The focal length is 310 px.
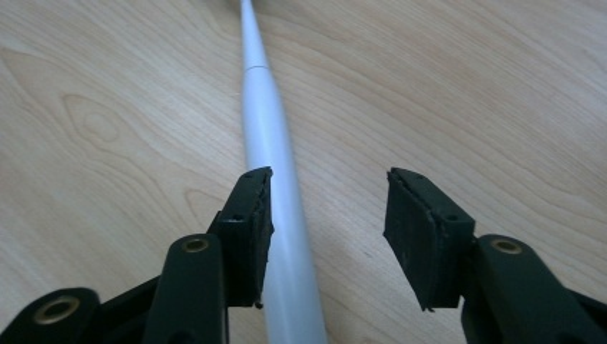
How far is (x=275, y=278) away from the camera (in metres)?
0.141

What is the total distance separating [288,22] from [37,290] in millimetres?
203

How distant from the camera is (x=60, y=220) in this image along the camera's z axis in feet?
0.528

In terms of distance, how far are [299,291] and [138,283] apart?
0.080m

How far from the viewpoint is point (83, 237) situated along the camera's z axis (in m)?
0.158

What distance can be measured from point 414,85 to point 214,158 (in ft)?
0.417

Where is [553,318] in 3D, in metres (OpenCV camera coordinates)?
(0.039, 0.023, 0.048)

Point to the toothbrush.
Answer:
[277,187]

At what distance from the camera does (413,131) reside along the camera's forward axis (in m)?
0.180

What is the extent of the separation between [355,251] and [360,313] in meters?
0.029

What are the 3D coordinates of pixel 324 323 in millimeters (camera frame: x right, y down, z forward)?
(10, 71, 145)

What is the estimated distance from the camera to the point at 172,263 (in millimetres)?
62

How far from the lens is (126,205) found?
164mm

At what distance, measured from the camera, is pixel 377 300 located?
0.495 feet

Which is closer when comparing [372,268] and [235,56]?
[372,268]

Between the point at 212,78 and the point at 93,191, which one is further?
the point at 212,78

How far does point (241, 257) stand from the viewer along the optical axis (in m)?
0.072

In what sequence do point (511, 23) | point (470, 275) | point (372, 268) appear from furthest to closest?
point (511, 23) → point (372, 268) → point (470, 275)
